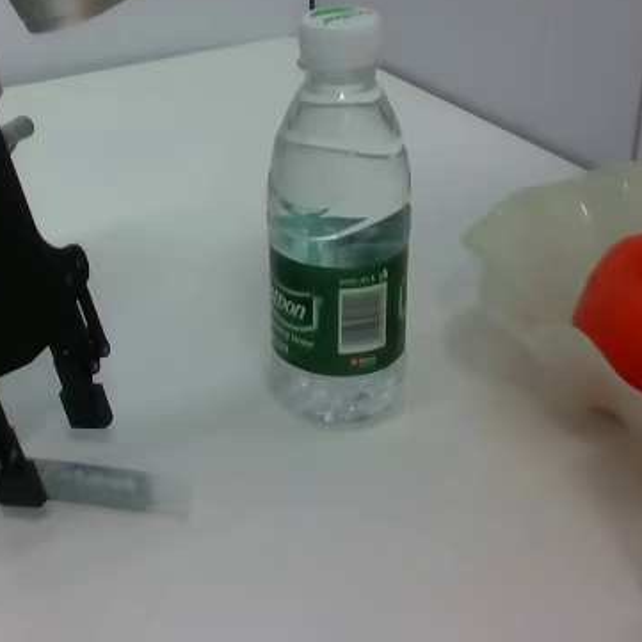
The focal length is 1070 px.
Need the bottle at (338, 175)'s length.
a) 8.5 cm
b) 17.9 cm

b

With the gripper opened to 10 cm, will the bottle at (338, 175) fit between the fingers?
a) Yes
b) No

a

